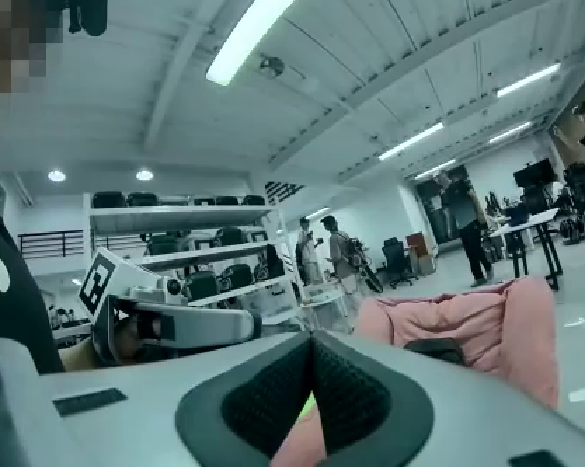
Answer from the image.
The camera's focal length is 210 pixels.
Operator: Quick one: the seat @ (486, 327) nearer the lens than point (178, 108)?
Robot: yep
